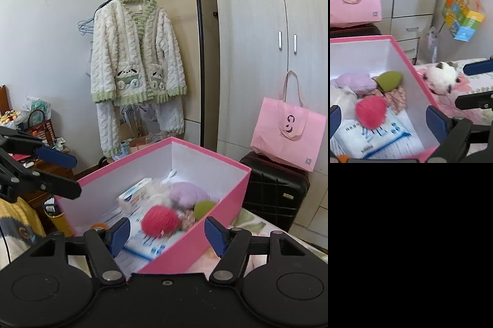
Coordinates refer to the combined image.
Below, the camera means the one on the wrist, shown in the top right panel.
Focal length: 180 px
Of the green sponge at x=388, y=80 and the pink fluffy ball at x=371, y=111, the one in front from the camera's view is the pink fluffy ball.
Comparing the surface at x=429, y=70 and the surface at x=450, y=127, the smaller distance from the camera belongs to the surface at x=450, y=127.
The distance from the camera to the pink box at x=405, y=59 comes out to 14.2 inches.
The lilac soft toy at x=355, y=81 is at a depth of 13.7 inches.
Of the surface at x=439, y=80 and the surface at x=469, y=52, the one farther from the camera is the surface at x=469, y=52.
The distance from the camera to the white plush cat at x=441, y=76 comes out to 16.7 inches.
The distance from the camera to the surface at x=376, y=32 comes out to 36.3 inches.
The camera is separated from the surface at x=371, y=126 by 12.1 inches.
